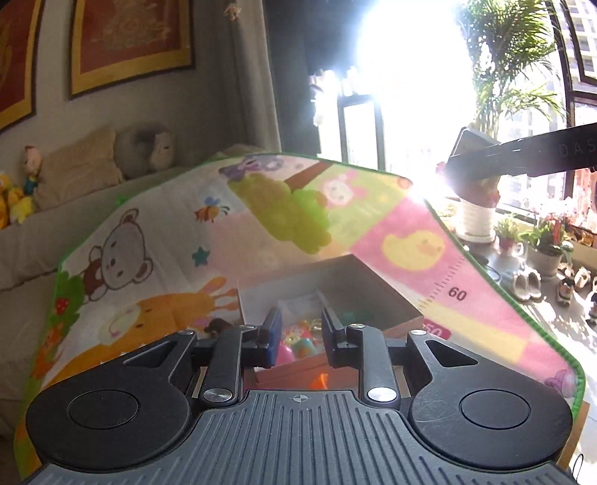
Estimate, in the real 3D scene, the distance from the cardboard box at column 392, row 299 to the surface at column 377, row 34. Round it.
227 centimetres
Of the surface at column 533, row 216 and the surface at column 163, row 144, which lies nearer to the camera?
the surface at column 163, row 144
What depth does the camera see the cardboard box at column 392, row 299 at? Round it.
36 centimetres
